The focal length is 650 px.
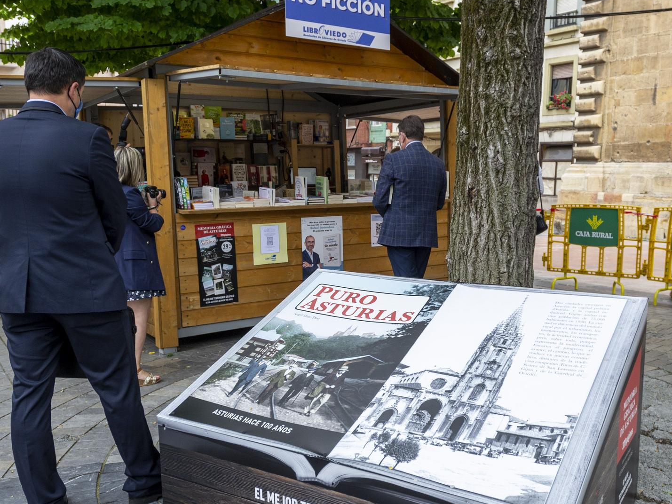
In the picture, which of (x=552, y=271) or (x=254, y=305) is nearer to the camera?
(x=254, y=305)

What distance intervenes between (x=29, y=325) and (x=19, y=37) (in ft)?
35.1

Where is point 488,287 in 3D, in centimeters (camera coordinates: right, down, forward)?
(67, 16, 283)

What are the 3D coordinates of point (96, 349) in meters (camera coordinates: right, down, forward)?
(-1.05, 0.43, 2.95)

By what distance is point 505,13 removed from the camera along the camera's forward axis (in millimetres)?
3452

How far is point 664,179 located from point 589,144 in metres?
2.64

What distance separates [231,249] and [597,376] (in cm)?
455

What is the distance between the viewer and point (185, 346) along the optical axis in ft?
21.0

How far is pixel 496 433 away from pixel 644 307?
0.80 m

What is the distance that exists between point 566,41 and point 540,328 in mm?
24751

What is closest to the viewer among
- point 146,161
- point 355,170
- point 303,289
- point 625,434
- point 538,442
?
point 538,442

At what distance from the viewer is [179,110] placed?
804cm

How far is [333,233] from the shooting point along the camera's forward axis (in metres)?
6.89

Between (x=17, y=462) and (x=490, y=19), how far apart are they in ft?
10.4

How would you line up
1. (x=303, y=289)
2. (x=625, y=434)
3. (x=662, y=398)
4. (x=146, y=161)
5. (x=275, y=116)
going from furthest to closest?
(x=275, y=116), (x=146, y=161), (x=662, y=398), (x=303, y=289), (x=625, y=434)

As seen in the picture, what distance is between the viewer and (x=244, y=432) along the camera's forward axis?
8.33ft

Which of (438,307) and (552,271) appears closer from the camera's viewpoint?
(438,307)

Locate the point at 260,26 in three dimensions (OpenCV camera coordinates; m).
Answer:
(-0.71, -2.15, 6.35)

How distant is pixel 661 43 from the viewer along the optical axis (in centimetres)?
1531

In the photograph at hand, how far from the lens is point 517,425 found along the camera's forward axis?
2.15 metres

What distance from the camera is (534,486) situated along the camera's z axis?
1.95 meters

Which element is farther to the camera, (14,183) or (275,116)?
(275,116)

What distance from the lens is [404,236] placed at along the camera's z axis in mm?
5799
